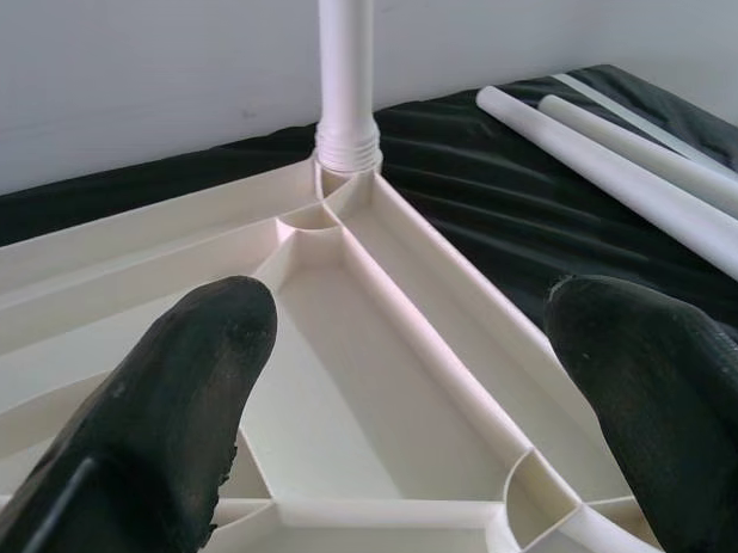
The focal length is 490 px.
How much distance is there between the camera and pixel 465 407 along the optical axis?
26.0cm

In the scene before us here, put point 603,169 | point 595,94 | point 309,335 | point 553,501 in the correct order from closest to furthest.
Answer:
point 553,501
point 309,335
point 603,169
point 595,94

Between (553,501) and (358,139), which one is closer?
(553,501)

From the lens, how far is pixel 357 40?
286 mm

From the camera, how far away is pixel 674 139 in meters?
0.593

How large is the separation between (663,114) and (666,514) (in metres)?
0.726

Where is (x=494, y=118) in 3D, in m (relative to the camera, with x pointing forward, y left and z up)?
(0.580, -0.152, 0.189)

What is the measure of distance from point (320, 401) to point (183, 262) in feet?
0.444

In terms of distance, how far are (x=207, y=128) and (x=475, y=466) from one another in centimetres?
39.9

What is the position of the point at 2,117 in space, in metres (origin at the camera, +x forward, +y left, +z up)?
(0.392, 0.294, 0.128)

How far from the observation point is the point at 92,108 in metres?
0.420

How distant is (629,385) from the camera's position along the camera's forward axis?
75 millimetres

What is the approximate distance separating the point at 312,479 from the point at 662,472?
203 mm

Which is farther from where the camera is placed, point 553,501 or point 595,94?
point 595,94

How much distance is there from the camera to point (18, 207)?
0.421 m

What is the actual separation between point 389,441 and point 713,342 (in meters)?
0.214

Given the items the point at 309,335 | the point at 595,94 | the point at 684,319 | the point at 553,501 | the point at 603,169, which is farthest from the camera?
the point at 595,94

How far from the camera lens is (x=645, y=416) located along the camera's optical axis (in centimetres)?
7.1

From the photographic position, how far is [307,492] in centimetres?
23.9

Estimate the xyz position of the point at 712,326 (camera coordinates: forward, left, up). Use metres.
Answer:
(0.067, -0.048, -0.007)

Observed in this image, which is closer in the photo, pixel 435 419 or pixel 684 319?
pixel 684 319

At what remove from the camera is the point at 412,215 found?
0.341 metres
